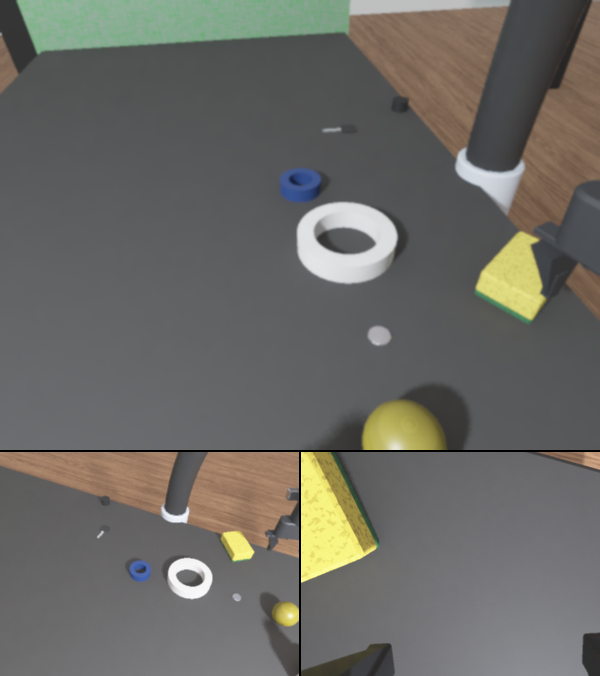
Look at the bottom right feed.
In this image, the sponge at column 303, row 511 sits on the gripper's left.
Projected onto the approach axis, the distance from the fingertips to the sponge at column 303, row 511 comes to 4 cm.
